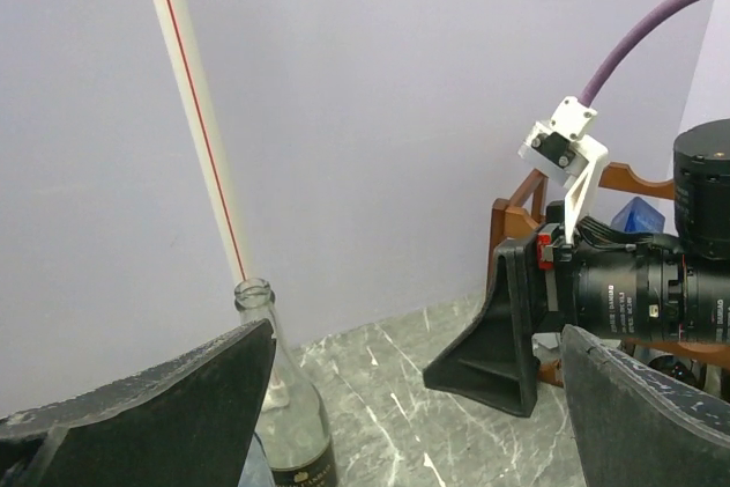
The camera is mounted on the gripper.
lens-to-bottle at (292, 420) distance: 472mm
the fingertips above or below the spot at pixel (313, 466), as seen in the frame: Above
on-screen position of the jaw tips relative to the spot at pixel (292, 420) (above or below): Above
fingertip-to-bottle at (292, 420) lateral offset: Left: 131mm
